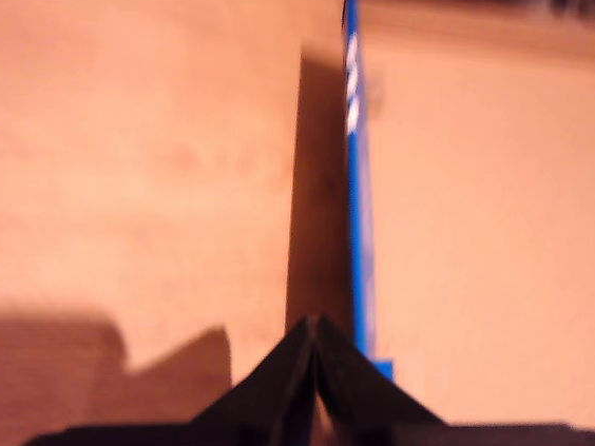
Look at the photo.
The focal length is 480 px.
Looking from the camera, how much further away is the spot at (151,165) than the spot at (27,215)?
A: 1.3 cm B: 2.0 cm C: 3.0 cm D: 4.4 cm

D

Measured from the camera, is the spot at (573,313) farther than the spot at (426,102)?
A: No B: Yes

A

Estimate depth: the spot at (445,215).
A: 46.3 cm B: 25.7 cm

B

Tell me the distance from the viewpoint to the spot at (12,388).
A: 18.5 cm B: 4.0 cm C: 8.5 cm

A

What's the depth of the spot at (256,109) in this frame?
A: 32.6 cm B: 58.8 cm

A

So how far is the spot at (151,165) from the spot at (445,215)?
A: 7.8 cm B: 16.3 cm

B

